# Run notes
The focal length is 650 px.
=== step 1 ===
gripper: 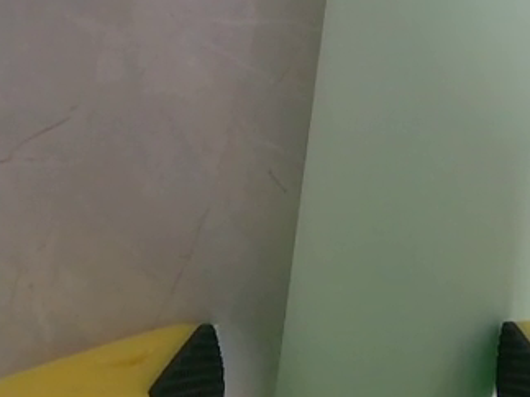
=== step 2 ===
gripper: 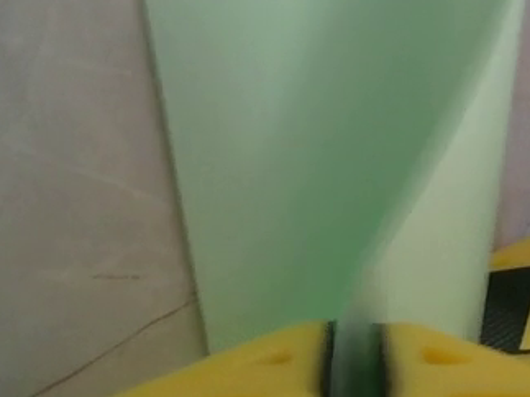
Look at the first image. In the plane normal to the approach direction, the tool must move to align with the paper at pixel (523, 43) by 2.7cm to the right and 3.7cm up.
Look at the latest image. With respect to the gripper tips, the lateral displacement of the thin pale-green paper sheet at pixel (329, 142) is 0.4cm to the left.
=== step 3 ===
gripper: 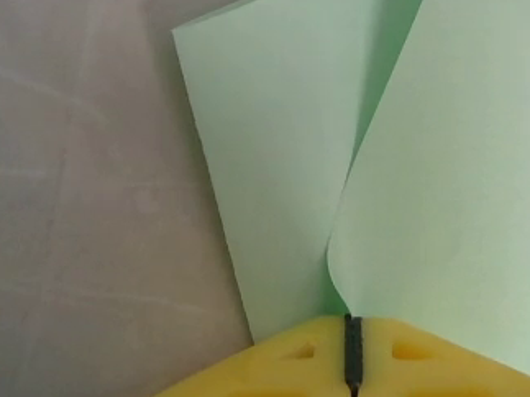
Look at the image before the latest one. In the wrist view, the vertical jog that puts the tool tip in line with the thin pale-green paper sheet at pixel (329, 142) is 2.3cm up.
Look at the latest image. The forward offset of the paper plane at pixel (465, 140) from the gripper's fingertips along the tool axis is 2.3cm.
